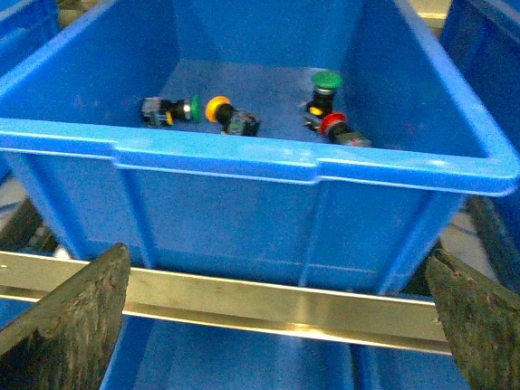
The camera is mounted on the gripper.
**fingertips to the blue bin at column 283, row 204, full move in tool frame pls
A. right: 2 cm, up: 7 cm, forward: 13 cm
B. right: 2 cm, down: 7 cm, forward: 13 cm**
B

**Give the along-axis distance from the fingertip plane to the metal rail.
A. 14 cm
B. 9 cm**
A

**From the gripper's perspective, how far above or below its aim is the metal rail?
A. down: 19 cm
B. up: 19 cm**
A

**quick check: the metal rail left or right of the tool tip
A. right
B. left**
B

